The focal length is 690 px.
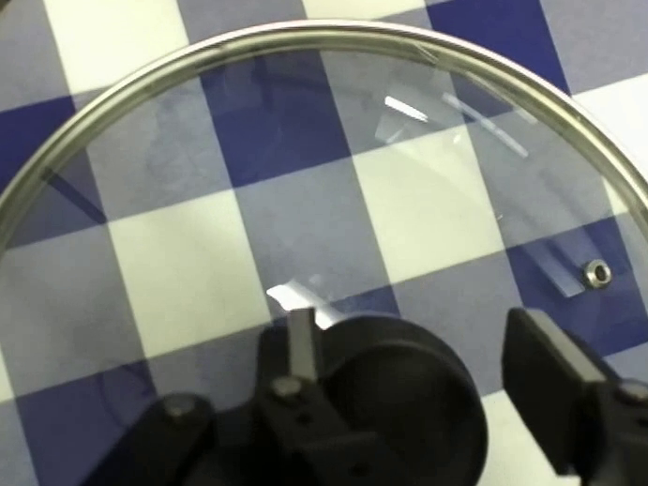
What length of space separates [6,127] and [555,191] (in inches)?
7.02

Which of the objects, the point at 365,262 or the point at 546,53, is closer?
the point at 365,262

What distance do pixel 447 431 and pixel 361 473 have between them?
0.070 meters

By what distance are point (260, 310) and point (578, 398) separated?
106 millimetres

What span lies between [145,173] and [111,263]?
3.0cm

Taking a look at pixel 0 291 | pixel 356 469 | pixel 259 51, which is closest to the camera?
pixel 356 469

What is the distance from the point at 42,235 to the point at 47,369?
0.041 metres

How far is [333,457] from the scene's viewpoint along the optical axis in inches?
3.84

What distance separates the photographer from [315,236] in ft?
0.722

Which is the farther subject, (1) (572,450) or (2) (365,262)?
(2) (365,262)

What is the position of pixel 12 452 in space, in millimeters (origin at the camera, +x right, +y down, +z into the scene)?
(-93, 63, 198)

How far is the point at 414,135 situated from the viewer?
0.230 meters

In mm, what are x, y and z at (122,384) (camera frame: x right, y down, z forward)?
(-62, 43, 205)

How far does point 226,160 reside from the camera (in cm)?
21.8

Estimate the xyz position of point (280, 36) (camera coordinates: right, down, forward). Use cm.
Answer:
(-1.4, -6.6, 22.2)

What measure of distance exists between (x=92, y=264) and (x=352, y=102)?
9.8 cm

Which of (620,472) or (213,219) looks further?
(213,219)

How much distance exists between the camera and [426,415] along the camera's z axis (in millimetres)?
159

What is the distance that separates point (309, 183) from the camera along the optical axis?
222mm

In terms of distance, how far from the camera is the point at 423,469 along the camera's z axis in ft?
0.516

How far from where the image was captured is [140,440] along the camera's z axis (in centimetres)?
10.6

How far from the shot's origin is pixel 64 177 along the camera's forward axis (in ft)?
0.687

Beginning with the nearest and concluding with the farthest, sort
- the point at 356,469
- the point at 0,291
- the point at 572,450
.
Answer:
the point at 356,469 → the point at 572,450 → the point at 0,291
